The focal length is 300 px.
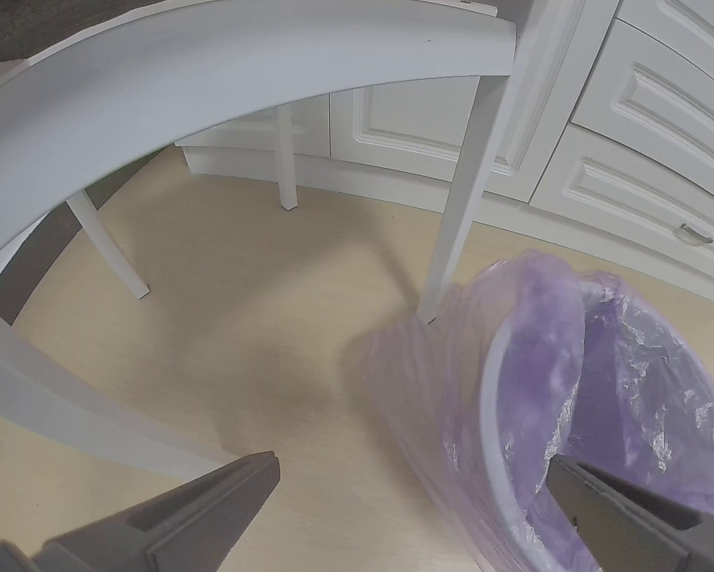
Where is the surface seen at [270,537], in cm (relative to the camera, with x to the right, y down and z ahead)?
(-11.1, 28.0, 26.9)

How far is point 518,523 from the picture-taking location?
103 mm

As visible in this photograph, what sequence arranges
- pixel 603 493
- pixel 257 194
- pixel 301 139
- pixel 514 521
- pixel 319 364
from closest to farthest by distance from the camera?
1. pixel 603 493
2. pixel 514 521
3. pixel 319 364
4. pixel 301 139
5. pixel 257 194

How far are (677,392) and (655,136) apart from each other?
0.453 m

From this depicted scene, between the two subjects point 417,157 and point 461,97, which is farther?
point 417,157

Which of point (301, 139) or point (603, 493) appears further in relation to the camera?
point (301, 139)

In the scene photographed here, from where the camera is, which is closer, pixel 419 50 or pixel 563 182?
pixel 419 50

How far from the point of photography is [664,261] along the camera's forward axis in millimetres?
475

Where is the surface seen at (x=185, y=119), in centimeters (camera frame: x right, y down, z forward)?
(-5.4, -5.1, 8.1)

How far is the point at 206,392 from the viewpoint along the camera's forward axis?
0.385 m

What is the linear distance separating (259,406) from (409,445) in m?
0.203

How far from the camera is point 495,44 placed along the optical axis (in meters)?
0.148

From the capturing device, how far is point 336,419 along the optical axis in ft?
1.188

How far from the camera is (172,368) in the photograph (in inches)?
16.03

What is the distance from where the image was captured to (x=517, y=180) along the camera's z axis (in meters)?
0.494

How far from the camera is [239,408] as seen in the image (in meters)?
0.372

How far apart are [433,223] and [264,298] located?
1.188 ft

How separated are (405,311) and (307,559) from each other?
365 mm

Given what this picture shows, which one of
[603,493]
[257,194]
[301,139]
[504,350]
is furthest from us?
[257,194]

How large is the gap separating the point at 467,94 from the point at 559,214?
11.81 inches

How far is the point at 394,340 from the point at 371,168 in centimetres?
35.4

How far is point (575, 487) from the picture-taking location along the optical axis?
2.37 inches

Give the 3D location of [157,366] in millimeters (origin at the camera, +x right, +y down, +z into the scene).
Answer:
(-309, 114, 409)
